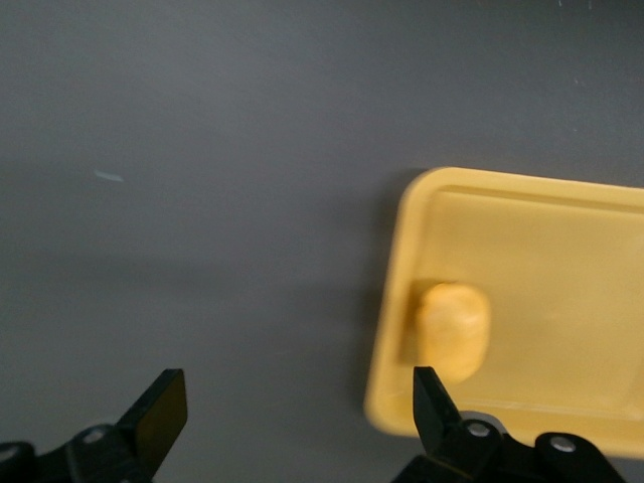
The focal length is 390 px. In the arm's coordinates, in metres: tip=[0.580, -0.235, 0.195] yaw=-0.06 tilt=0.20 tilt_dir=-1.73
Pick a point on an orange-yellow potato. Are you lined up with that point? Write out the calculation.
Orange-yellow potato: pixel (453, 316)
Spot straight below the gripper: (317, 251)
Offset right in the picture ≈ 0.113 m
Offset up in the picture ≈ -0.042 m
Picture right, in the arm's axes = (cos(yaw), sin(yaw)) = (cos(-0.06), sin(-0.06)) = (0.998, -0.060)
Picture up, in the arm's axes = (-sin(yaw), cos(yaw)) = (0.060, 0.998)
Move = offset right · picture right + offset up · picture up = 0.113 · (0.998, -0.060) + (-0.042) · (0.060, 0.998) = (0.110, -0.049) m
New position = tip + move = (0.580, -0.235) + (0.110, -0.049) = (0.690, -0.284) m
Length of the move = √(0.110² + (-0.049)²) = 0.120 m
Lined up (within 0.02 m)? 0.120 ≥ 0.02, so no
